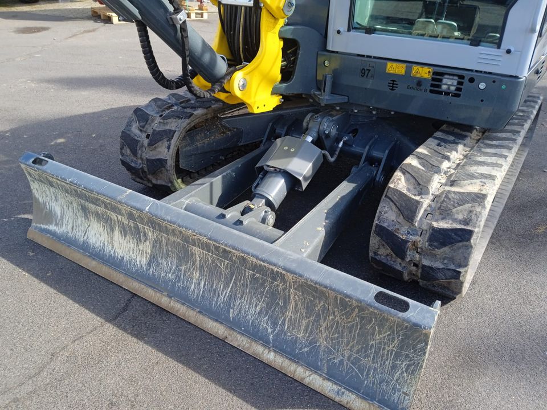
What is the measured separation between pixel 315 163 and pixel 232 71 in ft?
3.11

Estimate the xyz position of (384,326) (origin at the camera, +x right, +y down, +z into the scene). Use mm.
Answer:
(527, 573, 2223)

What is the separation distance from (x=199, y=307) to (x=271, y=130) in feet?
6.68

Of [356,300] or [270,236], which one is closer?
[356,300]

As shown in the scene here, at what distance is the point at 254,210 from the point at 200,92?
2.89ft

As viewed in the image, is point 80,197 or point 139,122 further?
point 139,122

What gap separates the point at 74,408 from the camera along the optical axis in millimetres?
2420

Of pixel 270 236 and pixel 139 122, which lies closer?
pixel 270 236

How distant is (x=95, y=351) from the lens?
276 cm

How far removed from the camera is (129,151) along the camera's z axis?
3998 millimetres

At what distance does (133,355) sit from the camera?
275cm

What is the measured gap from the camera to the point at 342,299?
2279 millimetres

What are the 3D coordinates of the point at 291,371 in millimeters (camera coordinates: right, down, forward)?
(97, 902, 2545)

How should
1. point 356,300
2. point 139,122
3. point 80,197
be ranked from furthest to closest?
point 139,122, point 80,197, point 356,300

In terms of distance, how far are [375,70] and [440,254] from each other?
1567mm

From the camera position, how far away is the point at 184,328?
116 inches

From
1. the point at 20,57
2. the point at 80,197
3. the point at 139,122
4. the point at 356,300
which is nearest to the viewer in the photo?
the point at 356,300

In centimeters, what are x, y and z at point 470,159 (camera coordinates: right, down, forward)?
(141, -32, 336)

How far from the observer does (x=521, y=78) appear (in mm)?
3174

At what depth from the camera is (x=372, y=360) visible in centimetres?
233

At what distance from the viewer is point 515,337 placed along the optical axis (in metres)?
2.95

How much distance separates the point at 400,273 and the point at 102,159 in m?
3.58

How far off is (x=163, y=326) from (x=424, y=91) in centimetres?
248
